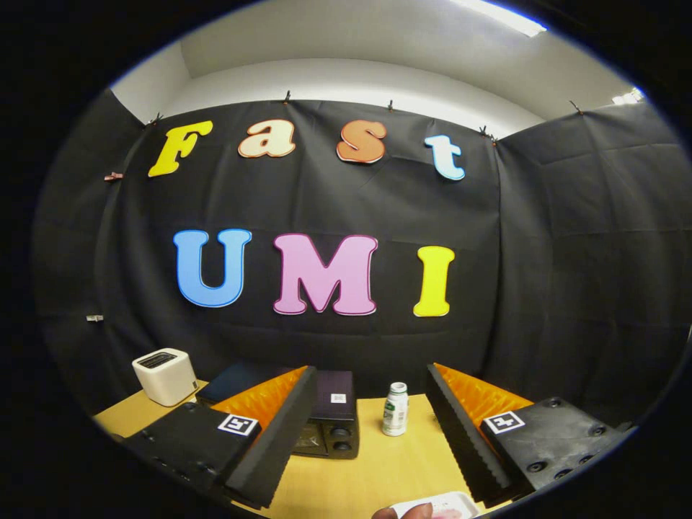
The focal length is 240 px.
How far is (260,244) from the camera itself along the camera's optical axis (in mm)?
819

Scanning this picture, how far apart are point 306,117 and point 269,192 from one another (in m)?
0.425

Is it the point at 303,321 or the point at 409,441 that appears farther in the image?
the point at 303,321

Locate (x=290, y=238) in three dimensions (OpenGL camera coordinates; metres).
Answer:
(-0.198, 0.084, -0.826)

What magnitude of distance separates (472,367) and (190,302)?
1.266 metres

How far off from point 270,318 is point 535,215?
1.154 metres

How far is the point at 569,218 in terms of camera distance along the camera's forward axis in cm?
57.0

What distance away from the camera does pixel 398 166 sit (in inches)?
33.91

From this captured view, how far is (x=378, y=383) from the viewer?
82.5cm

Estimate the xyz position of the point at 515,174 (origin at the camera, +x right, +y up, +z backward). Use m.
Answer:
(0.763, 0.467, -0.817)

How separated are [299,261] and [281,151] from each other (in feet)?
1.666

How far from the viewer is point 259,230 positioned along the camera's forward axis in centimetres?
82.2

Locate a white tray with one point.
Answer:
(442,502)

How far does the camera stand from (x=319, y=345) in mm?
824

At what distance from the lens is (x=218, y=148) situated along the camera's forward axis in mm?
805

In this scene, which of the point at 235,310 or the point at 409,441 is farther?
the point at 235,310

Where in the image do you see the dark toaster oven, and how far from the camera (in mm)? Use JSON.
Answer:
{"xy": [333, 425], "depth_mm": 335}

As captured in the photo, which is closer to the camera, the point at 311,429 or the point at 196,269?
the point at 311,429

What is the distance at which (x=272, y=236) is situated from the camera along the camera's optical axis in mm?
825
